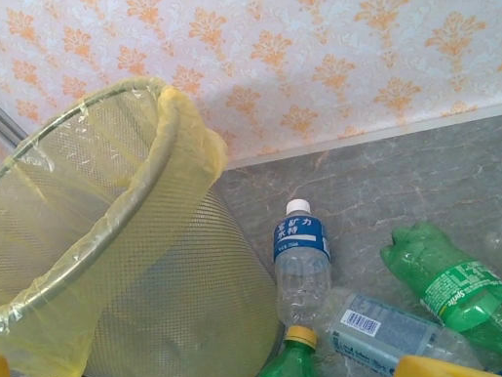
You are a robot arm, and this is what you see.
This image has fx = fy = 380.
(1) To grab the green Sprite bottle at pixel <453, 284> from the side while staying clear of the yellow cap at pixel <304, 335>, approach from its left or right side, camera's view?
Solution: right
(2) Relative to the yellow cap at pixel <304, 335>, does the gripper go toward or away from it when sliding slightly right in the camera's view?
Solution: toward
